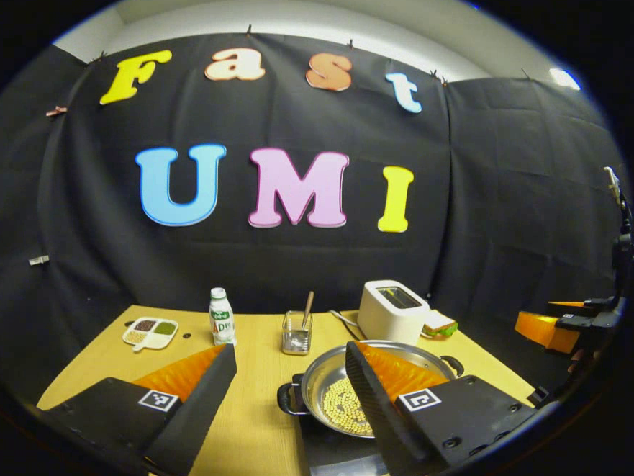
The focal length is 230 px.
Which is farther away in this picture, the spot at (187, 111) or the spot at (378, 136)?
Answer:
spot at (378, 136)
Is the spot at (383, 310) farther from the camera than the spot at (133, 251)? (yes/no)
Answer:
No.
30 cm — is the spot at (222, 205) closer than that to the camera? (yes/no)
Answer:
No.
